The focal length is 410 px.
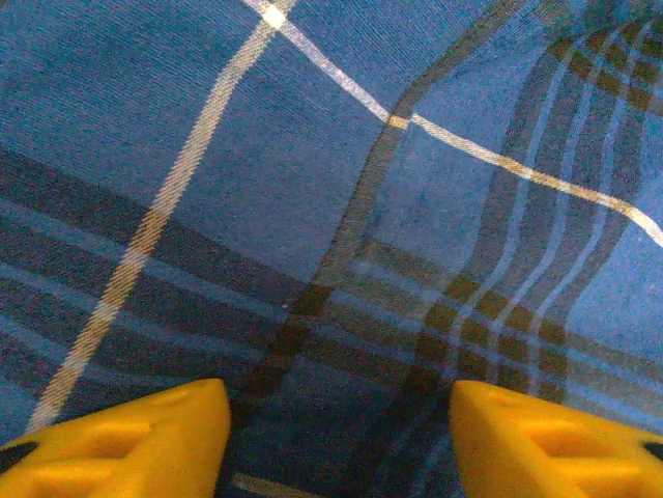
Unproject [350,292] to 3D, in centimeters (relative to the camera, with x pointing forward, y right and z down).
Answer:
(10.1, 0.5, 1.0)

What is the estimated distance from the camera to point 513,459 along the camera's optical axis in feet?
0.210

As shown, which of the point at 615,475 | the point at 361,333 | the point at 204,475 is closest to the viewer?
the point at 615,475

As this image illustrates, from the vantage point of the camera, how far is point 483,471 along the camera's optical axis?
0.076 metres

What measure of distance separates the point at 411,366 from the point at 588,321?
5.4 cm

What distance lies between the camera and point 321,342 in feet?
0.331

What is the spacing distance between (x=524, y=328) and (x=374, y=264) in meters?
0.049

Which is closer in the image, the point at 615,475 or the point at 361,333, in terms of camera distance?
the point at 615,475

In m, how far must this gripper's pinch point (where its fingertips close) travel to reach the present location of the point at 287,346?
0.017

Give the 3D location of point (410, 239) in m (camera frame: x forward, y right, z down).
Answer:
(0.102, 0.020, -0.003)

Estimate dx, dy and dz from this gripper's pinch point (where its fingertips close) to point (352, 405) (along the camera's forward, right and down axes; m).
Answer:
(0.008, 0.004, 0.004)

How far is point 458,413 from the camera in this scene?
8.9 cm

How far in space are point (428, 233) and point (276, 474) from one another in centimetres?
6.9

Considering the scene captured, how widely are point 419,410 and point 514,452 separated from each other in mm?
43

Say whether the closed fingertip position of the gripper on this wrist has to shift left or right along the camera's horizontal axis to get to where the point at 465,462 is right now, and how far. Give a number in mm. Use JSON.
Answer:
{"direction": "right", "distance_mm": 27}

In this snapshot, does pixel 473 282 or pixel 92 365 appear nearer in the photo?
pixel 92 365

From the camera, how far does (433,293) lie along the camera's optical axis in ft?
0.346

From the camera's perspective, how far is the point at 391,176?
9.9 centimetres

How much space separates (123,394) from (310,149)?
67 mm

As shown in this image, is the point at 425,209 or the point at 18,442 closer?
the point at 18,442

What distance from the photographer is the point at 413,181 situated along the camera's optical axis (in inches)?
3.99

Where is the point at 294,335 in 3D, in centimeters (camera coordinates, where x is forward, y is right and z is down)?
(10.0, -0.8, 2.0)

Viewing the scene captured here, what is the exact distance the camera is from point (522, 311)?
113mm

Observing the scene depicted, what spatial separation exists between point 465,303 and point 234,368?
6.1 cm

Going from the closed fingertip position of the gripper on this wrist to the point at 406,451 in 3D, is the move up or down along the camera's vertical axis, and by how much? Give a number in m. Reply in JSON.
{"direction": "down", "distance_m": 0.018}

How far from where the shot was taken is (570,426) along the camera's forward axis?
7.0cm

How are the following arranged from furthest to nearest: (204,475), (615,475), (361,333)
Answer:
(361,333)
(204,475)
(615,475)
